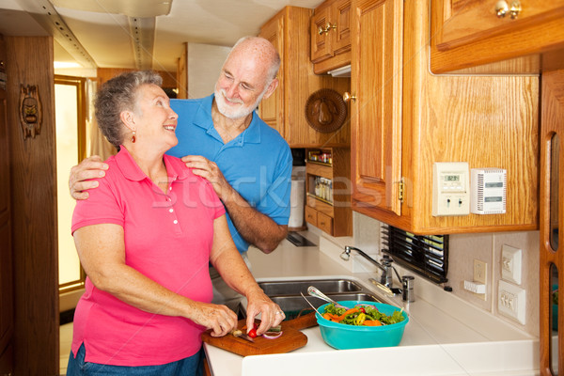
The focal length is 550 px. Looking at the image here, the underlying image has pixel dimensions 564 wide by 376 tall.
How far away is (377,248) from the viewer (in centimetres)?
248

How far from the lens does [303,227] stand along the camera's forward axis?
3512 mm

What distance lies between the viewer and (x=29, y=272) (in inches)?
127

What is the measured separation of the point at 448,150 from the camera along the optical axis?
47.7 inches

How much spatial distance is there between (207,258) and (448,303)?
79cm

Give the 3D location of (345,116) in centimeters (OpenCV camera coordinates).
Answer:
(29, -32, 246)

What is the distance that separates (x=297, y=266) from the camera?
2570 mm

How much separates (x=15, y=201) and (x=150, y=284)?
221cm

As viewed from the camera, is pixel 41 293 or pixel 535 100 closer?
pixel 535 100

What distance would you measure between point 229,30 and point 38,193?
1504 mm

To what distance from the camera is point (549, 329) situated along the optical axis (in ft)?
4.05

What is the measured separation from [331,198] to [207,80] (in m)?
1.18

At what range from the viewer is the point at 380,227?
244cm

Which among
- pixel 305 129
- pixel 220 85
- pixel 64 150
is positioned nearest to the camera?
pixel 220 85

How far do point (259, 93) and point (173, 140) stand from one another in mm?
476

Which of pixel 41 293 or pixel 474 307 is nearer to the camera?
pixel 474 307

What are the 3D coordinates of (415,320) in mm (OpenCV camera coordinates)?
(417, 411, 1699)

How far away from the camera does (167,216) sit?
4.85 feet

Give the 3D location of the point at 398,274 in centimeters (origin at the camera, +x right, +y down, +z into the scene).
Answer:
(45, 33, 212)

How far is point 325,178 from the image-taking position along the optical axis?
2.62 metres

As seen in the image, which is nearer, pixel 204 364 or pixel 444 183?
pixel 444 183

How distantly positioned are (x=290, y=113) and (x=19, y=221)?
1.83 meters

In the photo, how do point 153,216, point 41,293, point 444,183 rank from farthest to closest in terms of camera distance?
point 41,293, point 153,216, point 444,183
